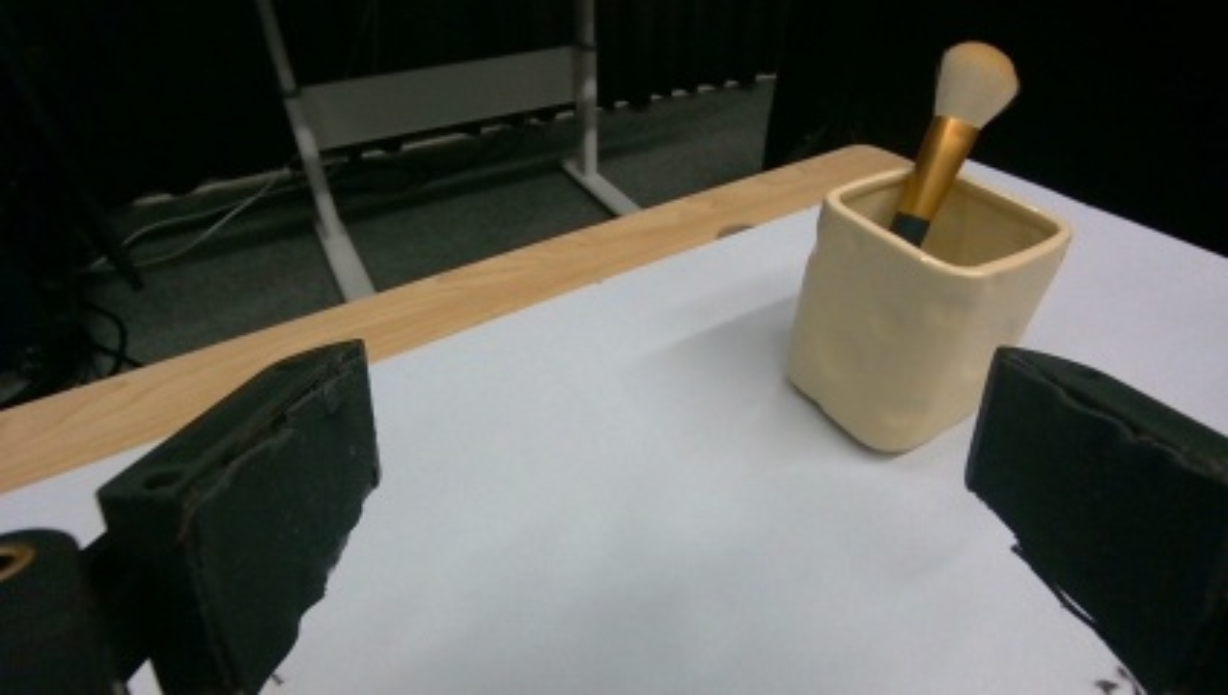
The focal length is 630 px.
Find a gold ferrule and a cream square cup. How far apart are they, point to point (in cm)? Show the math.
Gold ferrule: at (954, 134), depth ~ 28.7 cm
Cream square cup: at (910, 311), depth ~ 25.7 cm
Difference in the image plane ~ 9.0 cm
Depth difference = 28.7 - 25.7 = 3.0 cm
Total distance = sqrt(difference in the image plane**2 + depth difference**2) = sqrt(9.0**2 + 3.0**2) = 9.5 cm
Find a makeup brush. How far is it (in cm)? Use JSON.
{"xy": [977, 82], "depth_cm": 27.6}
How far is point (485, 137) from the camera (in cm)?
220.4
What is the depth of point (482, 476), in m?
0.299
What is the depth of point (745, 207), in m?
0.557
